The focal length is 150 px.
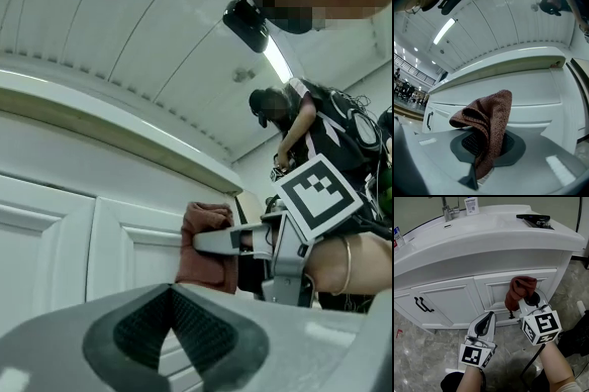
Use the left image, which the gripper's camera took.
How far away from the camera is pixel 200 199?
12.25 inches

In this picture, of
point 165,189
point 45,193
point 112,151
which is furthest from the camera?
point 165,189

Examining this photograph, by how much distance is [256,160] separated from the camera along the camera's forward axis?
305.4 centimetres

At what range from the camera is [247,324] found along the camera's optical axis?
55 mm

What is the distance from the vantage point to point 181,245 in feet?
0.722

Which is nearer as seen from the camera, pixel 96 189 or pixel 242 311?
pixel 242 311

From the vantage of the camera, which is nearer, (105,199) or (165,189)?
(105,199)

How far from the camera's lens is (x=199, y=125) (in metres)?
2.675

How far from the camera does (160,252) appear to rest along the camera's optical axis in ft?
0.636

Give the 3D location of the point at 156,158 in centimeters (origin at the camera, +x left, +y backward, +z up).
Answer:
(6.8, -25.7, 6.6)

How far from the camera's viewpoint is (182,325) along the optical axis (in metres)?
0.082

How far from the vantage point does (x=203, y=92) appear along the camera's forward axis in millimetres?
2110

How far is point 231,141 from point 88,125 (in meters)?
3.227

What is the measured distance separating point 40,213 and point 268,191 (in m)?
2.960

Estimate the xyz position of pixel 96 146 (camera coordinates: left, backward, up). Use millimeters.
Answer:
(142, -188, 77)

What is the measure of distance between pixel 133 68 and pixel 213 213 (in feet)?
7.843

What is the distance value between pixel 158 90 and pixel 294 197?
98.62 inches

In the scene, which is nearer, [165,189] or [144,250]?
[144,250]

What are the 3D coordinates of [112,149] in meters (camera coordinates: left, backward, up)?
(0.125, -0.207, 0.073)

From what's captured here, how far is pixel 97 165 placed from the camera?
178 millimetres

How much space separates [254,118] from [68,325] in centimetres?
316.1

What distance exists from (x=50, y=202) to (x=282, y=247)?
238 mm

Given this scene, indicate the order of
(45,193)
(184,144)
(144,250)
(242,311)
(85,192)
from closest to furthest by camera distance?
(242,311) → (45,193) → (85,192) → (144,250) → (184,144)
